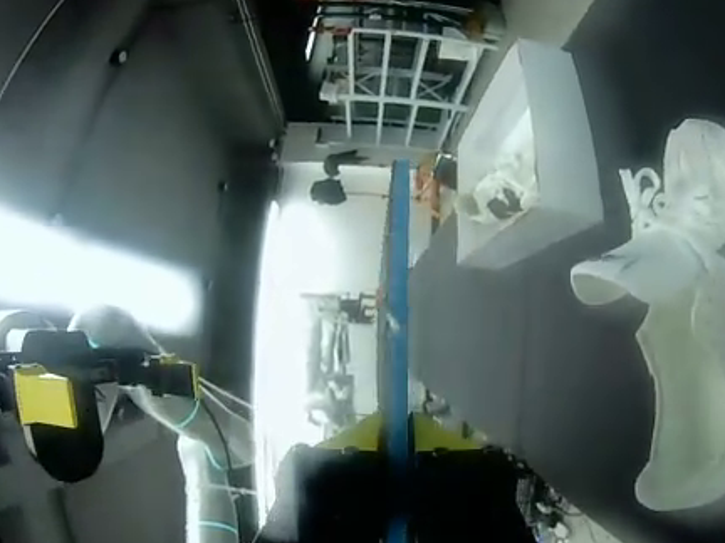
Question: What's the camera's distance to pixel (x=321, y=212)? Use a full sentence.
Answer: The photo places pixel (x=321, y=212) at a depth of 4.83m.

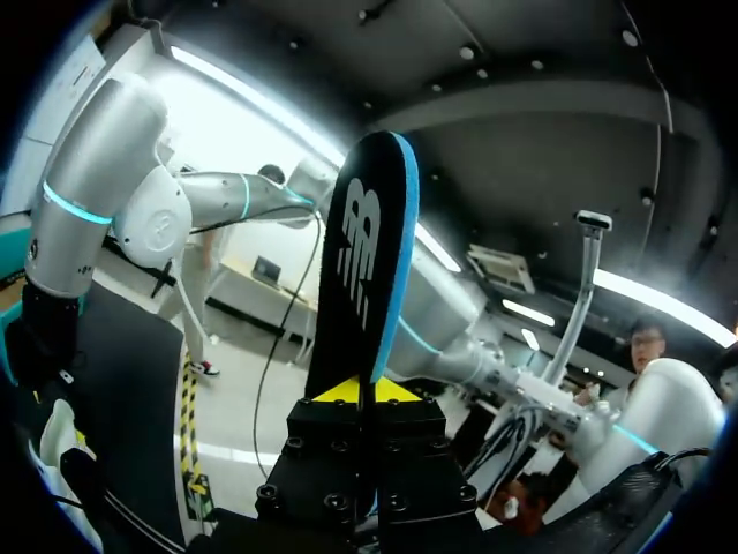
Question: What's the camera's distance to pixel (x=366, y=114)? Use a full sentence.
Answer: The photo places pixel (x=366, y=114) at a depth of 2.66m.

